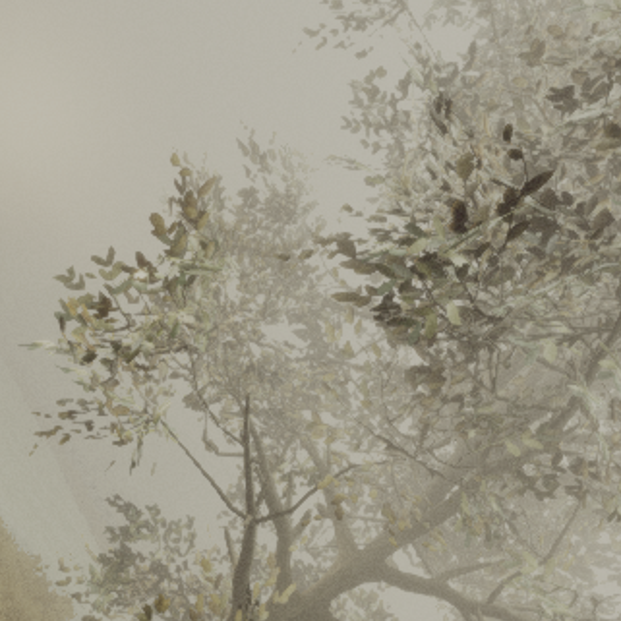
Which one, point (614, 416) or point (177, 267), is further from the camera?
point (614, 416)

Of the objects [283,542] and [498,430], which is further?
[283,542]

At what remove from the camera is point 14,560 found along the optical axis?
12106 mm

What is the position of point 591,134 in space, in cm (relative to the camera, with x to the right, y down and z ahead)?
(198, -121, 511)

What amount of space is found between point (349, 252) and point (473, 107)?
12.1 feet

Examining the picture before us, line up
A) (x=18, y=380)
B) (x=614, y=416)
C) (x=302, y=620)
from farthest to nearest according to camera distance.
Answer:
(x=18, y=380)
(x=302, y=620)
(x=614, y=416)

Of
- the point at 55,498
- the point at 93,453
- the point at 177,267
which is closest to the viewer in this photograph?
the point at 177,267

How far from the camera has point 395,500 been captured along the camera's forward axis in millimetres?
12436

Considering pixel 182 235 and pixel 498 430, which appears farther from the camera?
pixel 498 430

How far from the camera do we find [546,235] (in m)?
4.62

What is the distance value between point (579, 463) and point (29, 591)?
36.4ft

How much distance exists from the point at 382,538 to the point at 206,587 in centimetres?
430

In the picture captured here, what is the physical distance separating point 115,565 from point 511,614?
6861mm

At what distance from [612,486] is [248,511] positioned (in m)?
7.55

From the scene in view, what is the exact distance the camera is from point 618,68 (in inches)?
174

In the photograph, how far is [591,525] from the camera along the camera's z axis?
12133 mm

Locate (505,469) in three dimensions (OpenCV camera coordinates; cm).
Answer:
(222, 188, 737)

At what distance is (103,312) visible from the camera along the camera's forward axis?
4.62 m

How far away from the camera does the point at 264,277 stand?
8.95 m

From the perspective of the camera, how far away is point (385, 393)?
37.0 ft

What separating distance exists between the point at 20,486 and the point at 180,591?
14.9 meters
